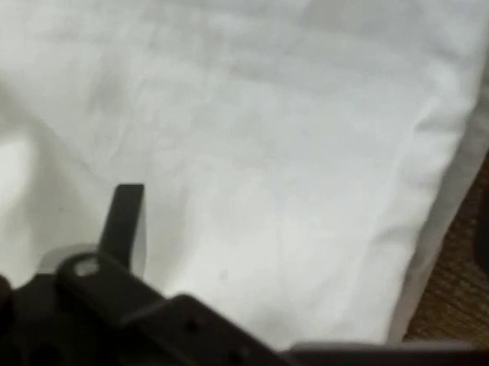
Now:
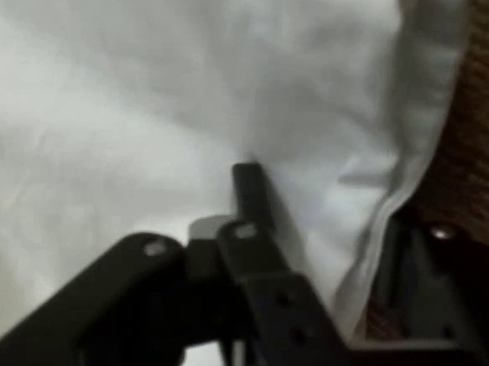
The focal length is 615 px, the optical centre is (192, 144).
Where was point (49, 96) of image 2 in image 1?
[148, 57]
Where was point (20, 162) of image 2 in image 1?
[120, 119]
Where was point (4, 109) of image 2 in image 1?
[105, 71]
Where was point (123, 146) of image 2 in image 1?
[222, 97]
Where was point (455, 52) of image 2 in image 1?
out of view
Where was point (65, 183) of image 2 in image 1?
[163, 135]
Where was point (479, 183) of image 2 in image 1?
out of view
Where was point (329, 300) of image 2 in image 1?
[421, 214]
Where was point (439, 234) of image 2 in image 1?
on the gripper
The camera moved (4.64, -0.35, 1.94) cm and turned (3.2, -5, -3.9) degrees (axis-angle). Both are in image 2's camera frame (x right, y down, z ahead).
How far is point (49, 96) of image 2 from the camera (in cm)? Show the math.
Match in image 1: (148, 57)
Lens distortion: small
Corrected for the turn = (148, 57) rotated by (-3.2, 5, 3.9) degrees = (207, 91)
Disparity in x = 207 - 49 = 158 px
Pixels from centre = 207 - 192 = 15 px
Depth = (focal length * move right - pixels from centre * move ahead) / disparity = (615 * 4.64 - 15 * 1.94) / 158 = (2853.6 - 29.1) / 158 = 2824.5 / 158 = 17.9 cm
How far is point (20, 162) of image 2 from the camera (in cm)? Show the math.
Match in image 1: (120, 119)
Lens distortion: small
Corrected for the turn = (120, 119) rotated by (-3.2, 5, 3.9) degrees = (175, 150)
Disparity in x = 175 - 20 = 155 px
Pixels from centre = 175 - 192 = -17 px
Depth = (focal length * move right - pixels from centre * move ahead) / disparity = (615 * 4.64 - (-17) * 1.94) / 155 = (2853.6 - (-32.98)) / 155 = 2886.58 / 155 = 18.6 cm
